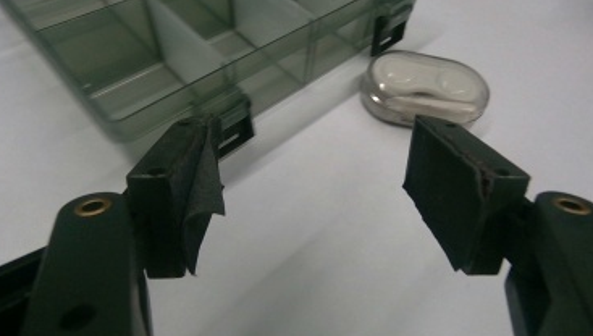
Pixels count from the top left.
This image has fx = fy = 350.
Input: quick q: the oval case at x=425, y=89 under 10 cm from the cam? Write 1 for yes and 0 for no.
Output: 0
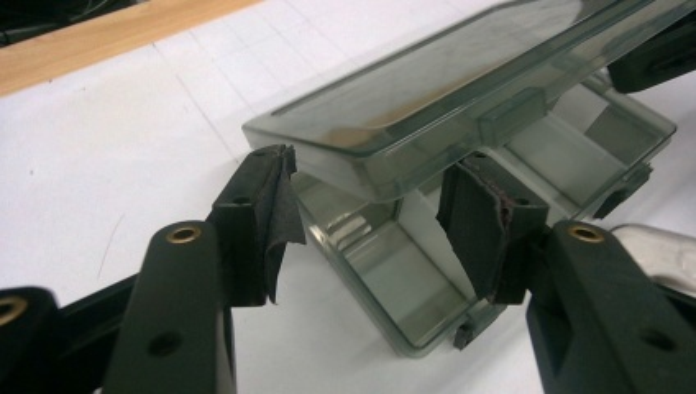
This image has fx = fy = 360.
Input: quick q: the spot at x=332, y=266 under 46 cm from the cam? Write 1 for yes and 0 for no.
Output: 1
